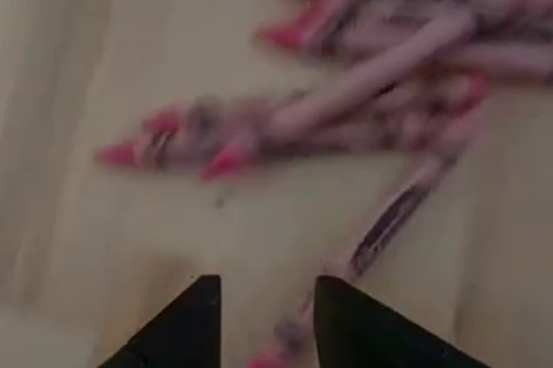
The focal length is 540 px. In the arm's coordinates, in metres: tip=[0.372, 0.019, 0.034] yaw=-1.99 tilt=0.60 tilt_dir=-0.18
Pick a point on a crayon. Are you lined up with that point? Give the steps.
Crayon: pixel (350, 262)
Where the gripper would land if it went straight down: (283, 312)
Error right in the picture ≈ 0.017 m
Error up in the picture ≈ 0.013 m
Picture right, in the arm's axes = (cos(yaw), sin(yaw)) = (cos(-1.99), sin(-1.99)) = (-0.407, -0.913)
Picture up, in the arm's axes = (-sin(yaw), cos(yaw)) = (0.913, -0.407)
Move = error right × picture right + error up × picture up = 0.017 × (-0.407, -0.913) + 0.013 × (0.913, -0.407) = (0.005, -0.021) m
Goal = tip + move = (0.372, 0.019) + (0.005, -0.021) = (0.377, -0.002) m
Length of the move = √(0.005² + (-0.021)²) = 0.022 m
Lined up (within 0.02 m)? 0.022 ≥ 0.02, so no
